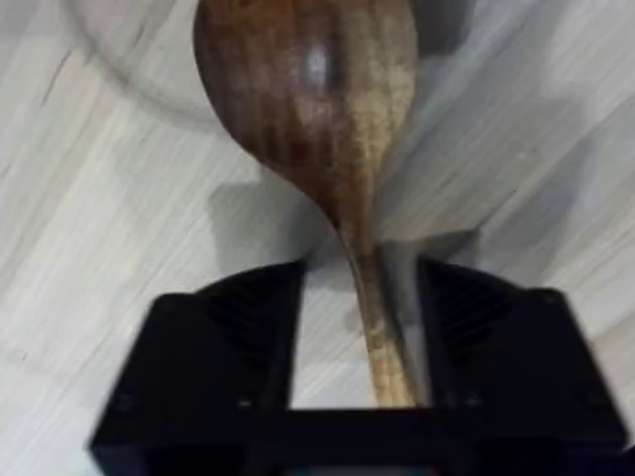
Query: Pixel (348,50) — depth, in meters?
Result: 0.157 m
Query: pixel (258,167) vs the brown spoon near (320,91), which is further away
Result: Pixel (258,167)
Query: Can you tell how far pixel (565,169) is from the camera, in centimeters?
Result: 18.6 cm
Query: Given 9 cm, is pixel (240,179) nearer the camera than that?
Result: No
